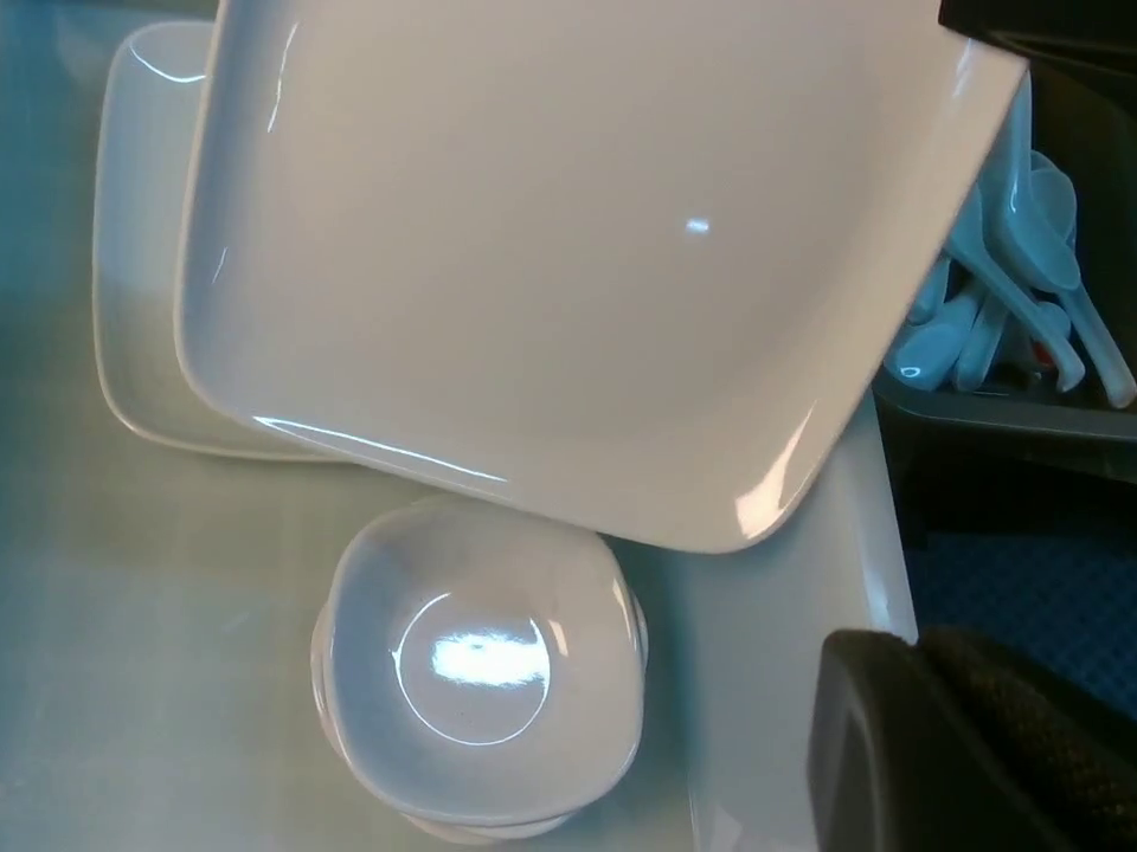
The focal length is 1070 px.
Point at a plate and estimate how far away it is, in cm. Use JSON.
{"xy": [566, 217], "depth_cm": 35.9}
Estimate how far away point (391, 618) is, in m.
0.435
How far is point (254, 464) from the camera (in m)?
0.485
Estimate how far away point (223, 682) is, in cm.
44.5
